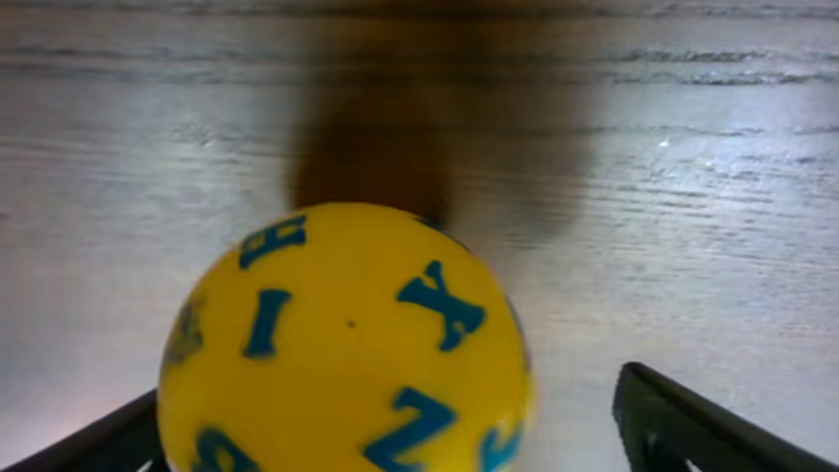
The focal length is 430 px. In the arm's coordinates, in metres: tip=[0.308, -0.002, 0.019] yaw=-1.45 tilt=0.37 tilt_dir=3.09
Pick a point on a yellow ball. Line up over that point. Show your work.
Yellow ball: pixel (348, 367)
Where the gripper would land: (425, 280)
Error right in the image ~ -0.009 m
Error up in the image ~ 0.036 m, ignoring height (the point only appears below the landing spot because of the viewpoint)
Image right, in the arm's axes = (cos(yaw), sin(yaw)) = (cos(-1.45), sin(-1.45)) = (0.121, -0.993)
Image up, in the arm's axes = (-sin(yaw), cos(yaw)) = (0.993, 0.121)
Move = error right * image right + error up * image up = -0.009 * (0.121, -0.993) + 0.036 * (0.993, 0.121) = (0.035, 0.013) m
Target = tip + move = (0.308, -0.002) + (0.035, 0.013) = (0.343, 0.011) m
Length of the move = sqrt(0.035**2 + 0.013**2) = 0.037 m
Lined up before moving (within 0.02 m)? 0.037 >= 0.02, so no
